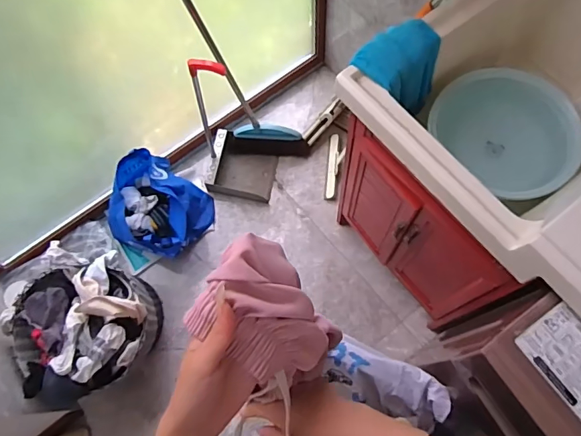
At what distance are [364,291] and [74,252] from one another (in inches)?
42.26

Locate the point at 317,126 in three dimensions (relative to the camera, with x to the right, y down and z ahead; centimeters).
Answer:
(10.8, -36.3, 177.3)

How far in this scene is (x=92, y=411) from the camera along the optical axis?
4.923 ft

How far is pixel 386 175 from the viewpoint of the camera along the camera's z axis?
1.056m

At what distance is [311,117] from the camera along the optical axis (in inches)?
74.88

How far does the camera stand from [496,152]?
40.76 inches

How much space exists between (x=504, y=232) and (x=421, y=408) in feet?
1.248

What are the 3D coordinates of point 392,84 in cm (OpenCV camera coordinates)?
(20.3, -26.6, 89.5)

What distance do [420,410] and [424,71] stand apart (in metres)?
0.690

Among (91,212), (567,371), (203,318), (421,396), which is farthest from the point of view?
(91,212)

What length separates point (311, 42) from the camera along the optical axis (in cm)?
185.0

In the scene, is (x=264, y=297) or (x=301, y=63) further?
(x=301, y=63)

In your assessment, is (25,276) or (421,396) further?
(25,276)

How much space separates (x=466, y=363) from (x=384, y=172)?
45.0 cm

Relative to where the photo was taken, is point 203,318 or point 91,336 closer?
point 203,318

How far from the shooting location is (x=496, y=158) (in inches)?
40.76

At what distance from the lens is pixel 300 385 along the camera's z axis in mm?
544

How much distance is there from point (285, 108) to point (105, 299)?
1074 millimetres

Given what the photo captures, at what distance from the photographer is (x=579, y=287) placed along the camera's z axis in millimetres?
683

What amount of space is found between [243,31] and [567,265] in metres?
1.434

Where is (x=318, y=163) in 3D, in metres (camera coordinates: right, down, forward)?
(0.112, -0.216, 1.788)

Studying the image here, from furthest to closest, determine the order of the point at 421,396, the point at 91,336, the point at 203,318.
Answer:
the point at 91,336
the point at 421,396
the point at 203,318

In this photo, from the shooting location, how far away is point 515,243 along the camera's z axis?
750 millimetres
